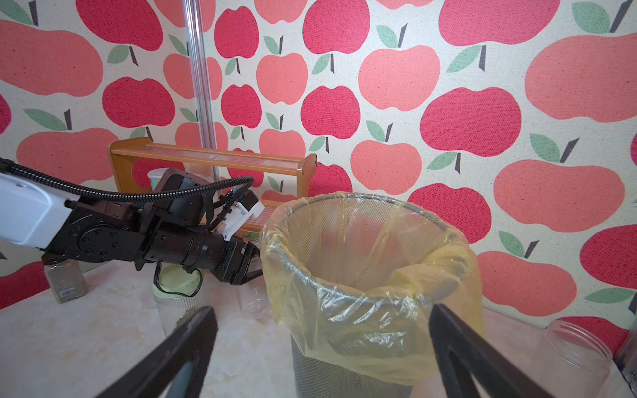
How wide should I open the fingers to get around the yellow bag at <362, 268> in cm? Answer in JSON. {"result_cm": 21.8}
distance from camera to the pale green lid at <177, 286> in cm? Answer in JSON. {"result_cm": 37.2}
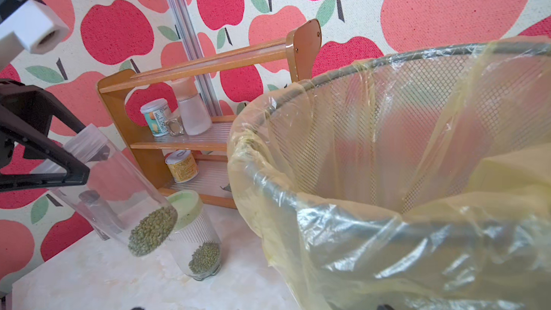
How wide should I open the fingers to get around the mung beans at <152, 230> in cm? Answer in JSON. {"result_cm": 3.1}
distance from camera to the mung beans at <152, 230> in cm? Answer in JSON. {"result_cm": 25.4}
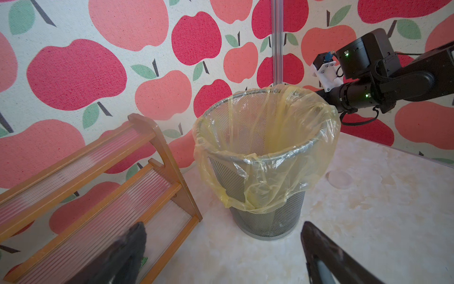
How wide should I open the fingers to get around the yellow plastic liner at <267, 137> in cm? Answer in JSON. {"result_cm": 24.3}
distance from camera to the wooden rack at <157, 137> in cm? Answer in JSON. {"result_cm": 28.6}
